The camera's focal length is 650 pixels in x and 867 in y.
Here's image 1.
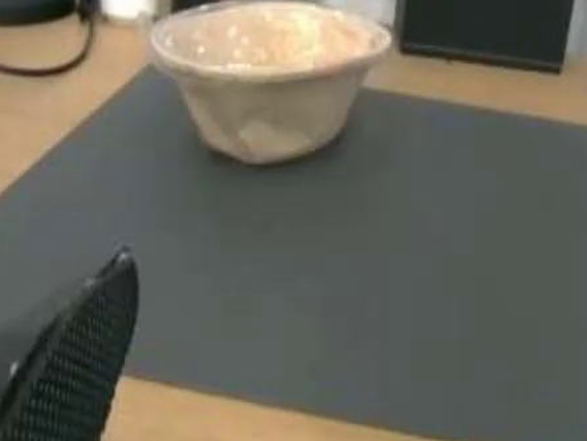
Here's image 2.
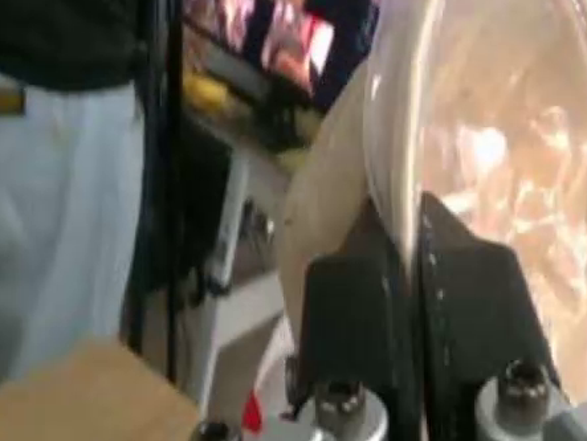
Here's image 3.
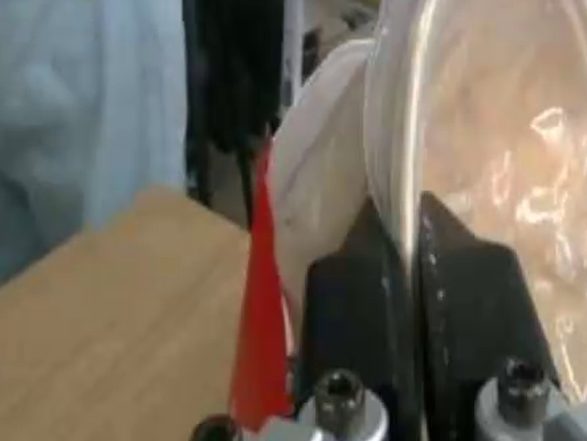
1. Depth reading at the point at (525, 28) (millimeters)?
191
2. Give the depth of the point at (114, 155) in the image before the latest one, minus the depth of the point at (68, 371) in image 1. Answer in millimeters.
820
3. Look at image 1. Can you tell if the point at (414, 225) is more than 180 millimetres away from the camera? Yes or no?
yes
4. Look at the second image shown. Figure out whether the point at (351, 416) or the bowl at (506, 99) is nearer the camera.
point at (351, 416)
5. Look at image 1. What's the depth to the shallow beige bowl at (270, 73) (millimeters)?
423
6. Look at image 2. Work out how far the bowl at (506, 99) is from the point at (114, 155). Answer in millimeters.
785
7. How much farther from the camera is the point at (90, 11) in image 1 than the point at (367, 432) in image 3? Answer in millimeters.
647
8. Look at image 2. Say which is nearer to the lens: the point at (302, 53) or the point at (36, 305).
point at (36, 305)
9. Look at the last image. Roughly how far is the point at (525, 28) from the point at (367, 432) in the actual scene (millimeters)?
132
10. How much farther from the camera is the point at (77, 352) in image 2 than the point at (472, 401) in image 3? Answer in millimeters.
592
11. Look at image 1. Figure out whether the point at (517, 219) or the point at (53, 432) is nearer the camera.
point at (53, 432)
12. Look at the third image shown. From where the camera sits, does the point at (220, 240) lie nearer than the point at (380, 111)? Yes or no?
no
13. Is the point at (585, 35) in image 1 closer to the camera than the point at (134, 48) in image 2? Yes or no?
no
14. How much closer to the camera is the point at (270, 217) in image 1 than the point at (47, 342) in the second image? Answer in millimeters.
520
